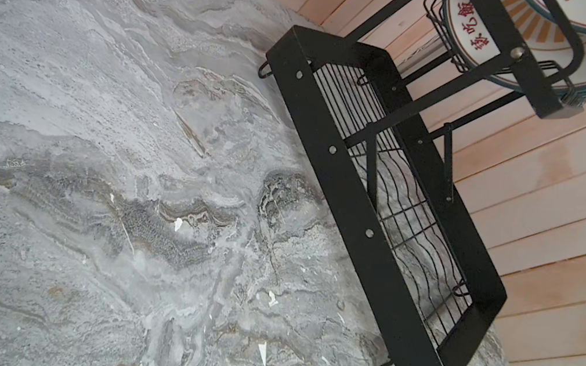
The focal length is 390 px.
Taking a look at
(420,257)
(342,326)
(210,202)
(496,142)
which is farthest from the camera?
(496,142)

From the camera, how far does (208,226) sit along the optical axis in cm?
35.8

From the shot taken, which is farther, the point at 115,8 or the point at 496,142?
the point at 496,142

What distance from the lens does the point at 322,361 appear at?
40.2cm

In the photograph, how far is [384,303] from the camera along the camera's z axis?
1.439 feet

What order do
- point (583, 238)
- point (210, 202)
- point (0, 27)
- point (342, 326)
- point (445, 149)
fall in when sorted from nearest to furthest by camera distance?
point (0, 27) → point (210, 202) → point (342, 326) → point (445, 149) → point (583, 238)

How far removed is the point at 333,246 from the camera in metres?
0.49

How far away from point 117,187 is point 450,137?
518 mm

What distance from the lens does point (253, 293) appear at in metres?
0.37

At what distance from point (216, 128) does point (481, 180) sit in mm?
622

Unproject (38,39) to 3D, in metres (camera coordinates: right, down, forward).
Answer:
(-0.215, -0.113, 0.298)

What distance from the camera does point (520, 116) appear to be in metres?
0.81

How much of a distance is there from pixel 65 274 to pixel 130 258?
0.05m

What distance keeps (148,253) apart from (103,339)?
69 mm

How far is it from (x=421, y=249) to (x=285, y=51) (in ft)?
1.11

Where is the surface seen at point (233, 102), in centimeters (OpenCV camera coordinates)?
(-7.4, -8.8, 45.4)

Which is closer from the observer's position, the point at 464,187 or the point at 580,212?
the point at 580,212

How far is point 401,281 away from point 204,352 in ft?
0.70

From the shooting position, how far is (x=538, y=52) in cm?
35.9

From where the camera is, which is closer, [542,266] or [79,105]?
[79,105]

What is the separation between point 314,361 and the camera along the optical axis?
1.290 ft

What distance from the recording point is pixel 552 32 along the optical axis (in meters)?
0.35

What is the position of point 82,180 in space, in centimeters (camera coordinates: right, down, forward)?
(-16.6, -0.1, 28.4)
